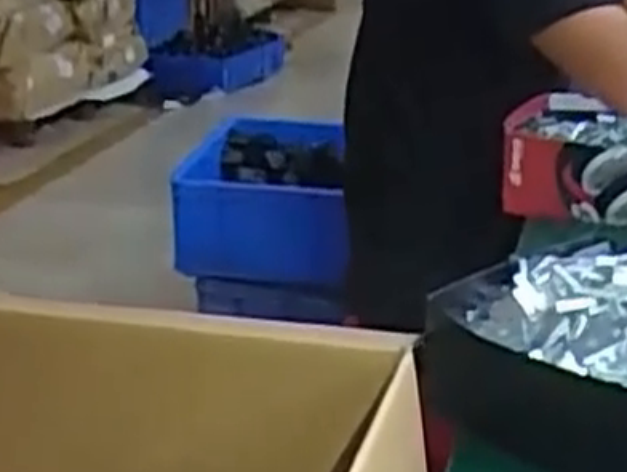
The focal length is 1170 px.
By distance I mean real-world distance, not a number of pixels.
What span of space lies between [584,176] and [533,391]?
0.479m

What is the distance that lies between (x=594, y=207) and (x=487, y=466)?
0.495 metres

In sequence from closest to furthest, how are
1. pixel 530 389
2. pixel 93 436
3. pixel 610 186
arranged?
pixel 530 389 → pixel 93 436 → pixel 610 186

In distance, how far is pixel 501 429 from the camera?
29.22 inches

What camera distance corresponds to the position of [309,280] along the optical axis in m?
2.091

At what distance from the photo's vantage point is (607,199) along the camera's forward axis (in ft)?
3.792

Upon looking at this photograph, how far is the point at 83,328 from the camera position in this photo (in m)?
0.759

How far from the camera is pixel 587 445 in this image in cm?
68.9

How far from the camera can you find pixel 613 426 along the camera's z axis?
669 mm

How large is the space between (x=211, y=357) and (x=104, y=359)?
0.252ft

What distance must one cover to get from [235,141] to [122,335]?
155.8 centimetres

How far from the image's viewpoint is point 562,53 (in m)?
1.259

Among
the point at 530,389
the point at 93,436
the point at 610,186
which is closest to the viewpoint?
the point at 530,389

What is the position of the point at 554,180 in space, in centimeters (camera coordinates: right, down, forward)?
(24.3, -5.6, 116.9)

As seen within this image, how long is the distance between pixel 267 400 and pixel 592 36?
2.191ft

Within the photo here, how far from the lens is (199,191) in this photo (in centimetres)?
203.1

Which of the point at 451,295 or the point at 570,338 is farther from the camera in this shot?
the point at 451,295

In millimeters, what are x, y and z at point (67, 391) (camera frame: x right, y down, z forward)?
(-162, 102, 784)

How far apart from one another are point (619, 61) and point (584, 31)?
0.267 ft

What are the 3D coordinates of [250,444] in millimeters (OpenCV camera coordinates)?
(-40, 132, 756)

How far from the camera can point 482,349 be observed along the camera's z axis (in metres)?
0.749

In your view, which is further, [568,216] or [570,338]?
[568,216]
